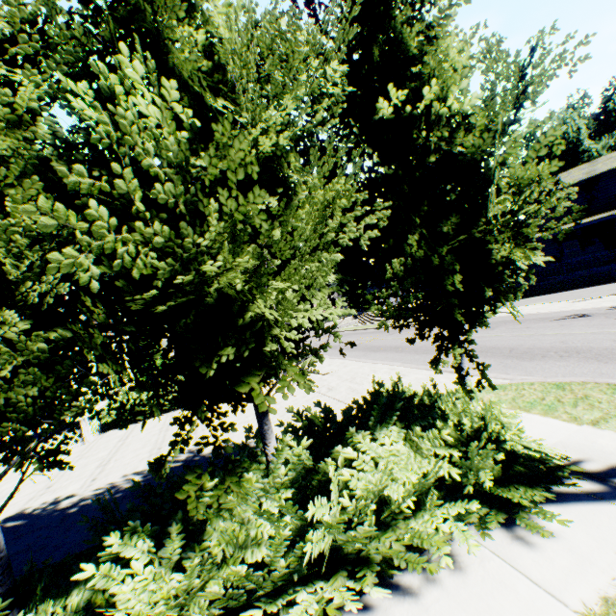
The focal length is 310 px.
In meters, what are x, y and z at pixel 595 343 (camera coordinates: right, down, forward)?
(8.05, 0.98, 8.62)

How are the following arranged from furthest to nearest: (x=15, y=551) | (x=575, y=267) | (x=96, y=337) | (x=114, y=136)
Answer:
(x=575, y=267), (x=15, y=551), (x=96, y=337), (x=114, y=136)

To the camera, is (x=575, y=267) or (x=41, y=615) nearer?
(x=41, y=615)

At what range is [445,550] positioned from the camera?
289 centimetres

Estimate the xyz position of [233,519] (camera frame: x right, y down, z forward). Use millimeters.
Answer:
(-728, 2063, 3008)

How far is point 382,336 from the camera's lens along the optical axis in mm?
22328

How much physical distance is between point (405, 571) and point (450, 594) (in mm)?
442

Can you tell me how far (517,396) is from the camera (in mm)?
6266

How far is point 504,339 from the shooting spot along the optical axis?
1184cm

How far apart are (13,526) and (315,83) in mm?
9600

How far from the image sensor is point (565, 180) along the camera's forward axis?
26.8 metres

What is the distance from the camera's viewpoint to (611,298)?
1427 cm

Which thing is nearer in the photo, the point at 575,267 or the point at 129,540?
the point at 129,540

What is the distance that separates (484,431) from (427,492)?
109 centimetres

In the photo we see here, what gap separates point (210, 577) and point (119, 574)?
0.72m

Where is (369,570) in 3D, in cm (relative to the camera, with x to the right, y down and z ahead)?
(55, 237, 278)

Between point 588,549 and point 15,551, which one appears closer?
point 588,549

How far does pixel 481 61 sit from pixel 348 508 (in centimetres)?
604

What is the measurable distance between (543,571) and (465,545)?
642 millimetres

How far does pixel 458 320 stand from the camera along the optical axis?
3.64m

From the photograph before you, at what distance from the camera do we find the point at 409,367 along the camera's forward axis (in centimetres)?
1118

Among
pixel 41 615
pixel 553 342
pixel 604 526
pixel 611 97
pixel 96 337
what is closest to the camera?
pixel 96 337

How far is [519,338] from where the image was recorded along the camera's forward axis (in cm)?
1142
